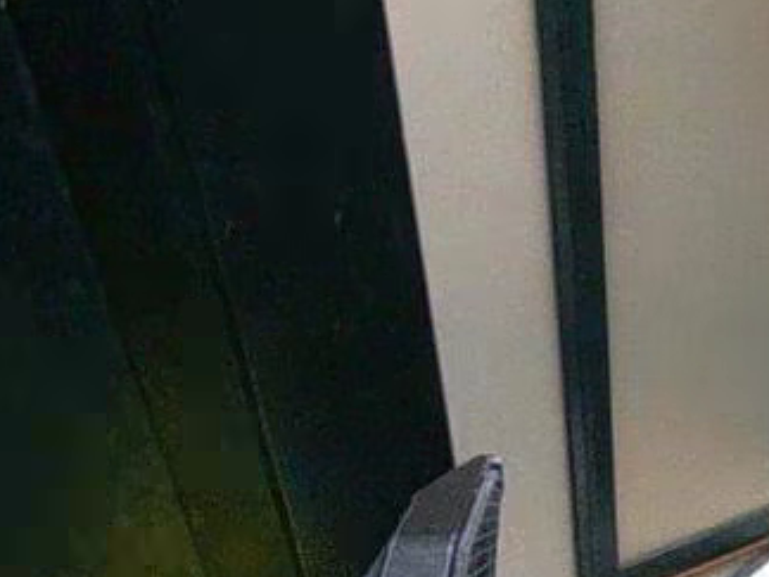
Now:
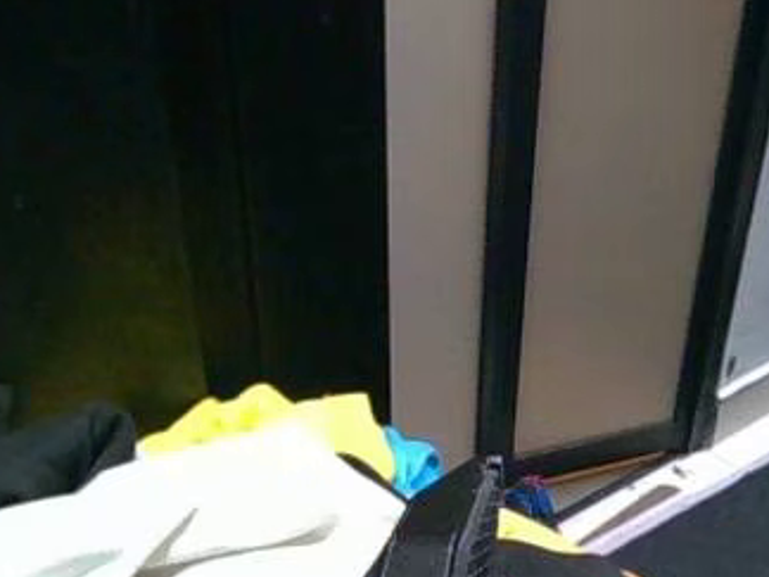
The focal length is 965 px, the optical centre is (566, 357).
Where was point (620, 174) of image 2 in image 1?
[698, 250]
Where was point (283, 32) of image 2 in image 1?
[284, 249]
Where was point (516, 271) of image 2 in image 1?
[596, 376]
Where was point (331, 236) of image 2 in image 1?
[380, 463]
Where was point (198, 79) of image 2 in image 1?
[182, 336]
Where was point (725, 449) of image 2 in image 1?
out of view
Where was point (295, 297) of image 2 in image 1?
[347, 544]
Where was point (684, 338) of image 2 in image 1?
out of view
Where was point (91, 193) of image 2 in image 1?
[64, 508]
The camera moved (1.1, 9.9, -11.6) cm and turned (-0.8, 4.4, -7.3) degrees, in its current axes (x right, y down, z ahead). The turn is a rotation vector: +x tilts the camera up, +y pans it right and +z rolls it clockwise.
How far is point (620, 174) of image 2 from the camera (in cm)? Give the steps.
Match in image 1: (698, 250)
Lens distortion: small
With the camera's turn undone = (698, 250) rotated by (0.8, -4.4, 7.3) degrees = (637, 250)
Parallax in y = 250 − 174 = 76 px
Pixels from centre = 250 − 357 = -107 px
Depth = (focal length × move down − pixels from centre × move ahead) / parallax = (965 × 9.9 − (-107) × (-11.6)) / 76 = (9553.5 − 1241.2) / 76 = 8312.3 / 76 = 109.4 cm
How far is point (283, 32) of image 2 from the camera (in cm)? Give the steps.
Match in image 1: (284, 249)
Lens distortion: small
With the camera's turn undone = (284, 249) rotated by (0.8, -4.4, 7.3) degrees = (219, 192)
Parallax in y = 192 − 32 = 160 px
Pixels from centre = 192 − 357 = -165 px
Depth = (focal length × move down − pixels from centre × move ahead) / parallax = (965 × 9.9 − (-165) × (-11.6)) / 160 = (9553.5 − 1914) / 160 = 7639.5 / 160 = 47.7 cm
